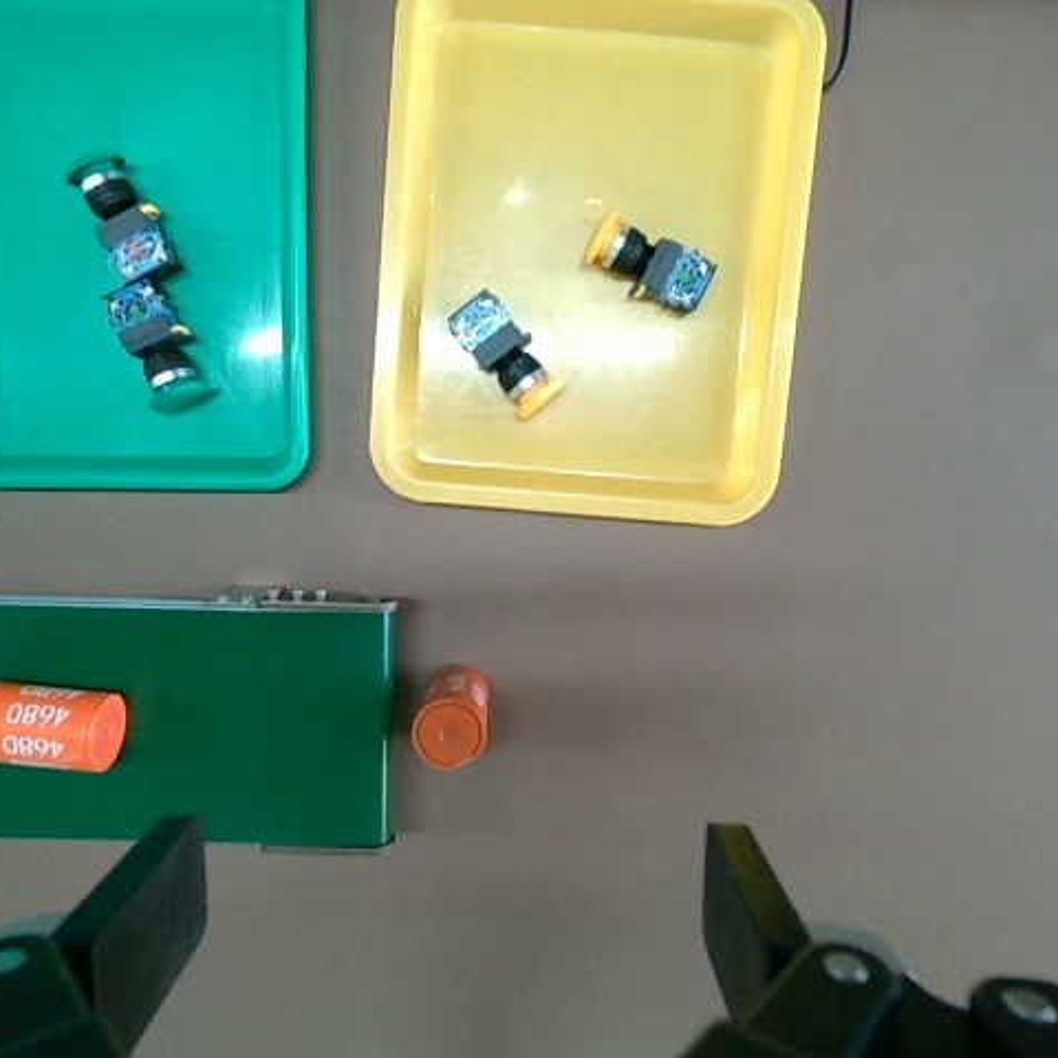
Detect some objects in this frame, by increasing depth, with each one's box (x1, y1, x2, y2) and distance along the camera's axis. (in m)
1. orange cylinder: [412, 663, 489, 769]; 0.517 m
2. yellow tray: [370, 0, 824, 525]; 0.551 m

